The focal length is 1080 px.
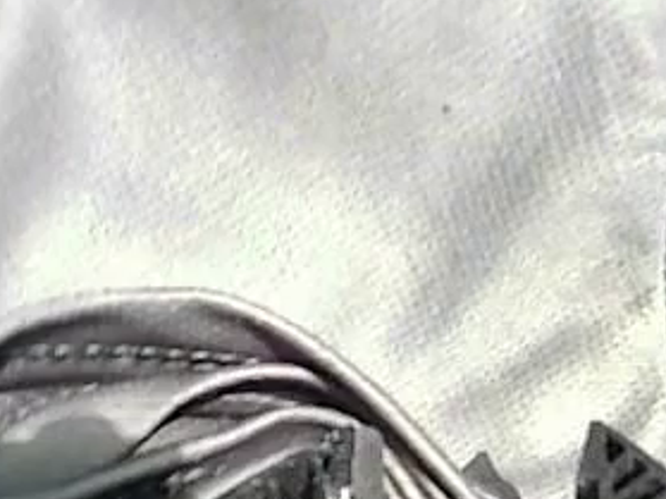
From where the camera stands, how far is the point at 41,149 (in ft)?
0.47

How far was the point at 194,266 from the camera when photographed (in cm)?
14.6

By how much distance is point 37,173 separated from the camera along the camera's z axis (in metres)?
0.14

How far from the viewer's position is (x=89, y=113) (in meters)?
0.14

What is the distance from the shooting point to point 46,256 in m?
0.14

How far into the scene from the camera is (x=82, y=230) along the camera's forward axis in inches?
5.71

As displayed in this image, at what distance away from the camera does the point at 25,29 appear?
0.469 ft
